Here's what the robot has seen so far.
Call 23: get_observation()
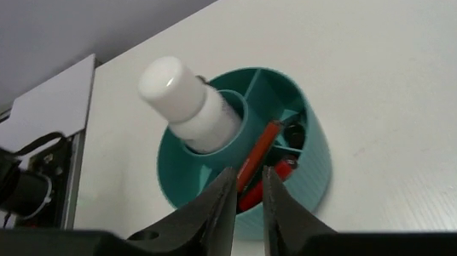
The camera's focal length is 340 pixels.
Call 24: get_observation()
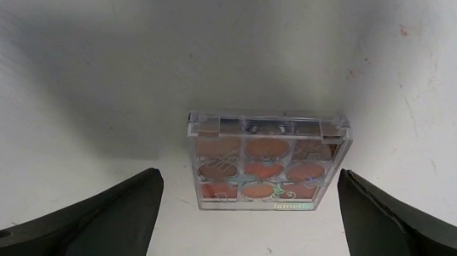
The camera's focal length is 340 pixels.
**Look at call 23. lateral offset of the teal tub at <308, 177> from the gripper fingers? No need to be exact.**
right 4 centimeters

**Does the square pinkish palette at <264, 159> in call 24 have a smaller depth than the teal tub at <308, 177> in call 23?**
yes

